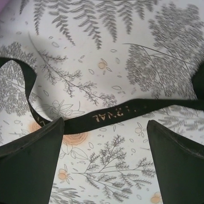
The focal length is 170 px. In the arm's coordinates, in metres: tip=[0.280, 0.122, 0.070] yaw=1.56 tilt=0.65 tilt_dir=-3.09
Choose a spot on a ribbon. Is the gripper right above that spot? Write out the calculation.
Ribbon: at (110, 113)
Going straight down, the gripper lands at: (108, 105)
Error right in the picture: about 0.004 m
Error up in the picture: about -0.010 m
Picture right, in the arm's axes = (cos(yaw), sin(yaw)) = (cos(1.56), sin(1.56)) = (0.011, 1.000)
Picture up, in the arm's axes = (-sin(yaw), cos(yaw)) = (-1.000, 0.011)
Move = error right * picture right + error up * picture up = 0.004 * (0.011, 1.000) + (-0.010) * (-1.000, 0.011) = (0.010, 0.004) m
Goal = tip + move = (0.280, 0.122) + (0.010, 0.004) = (0.290, 0.126) m
Length of the move = sqrt(0.010^2 + 0.004^2) = 0.011 m
Lined up (within 0.02 m)? 0.011 < 0.02, so yes
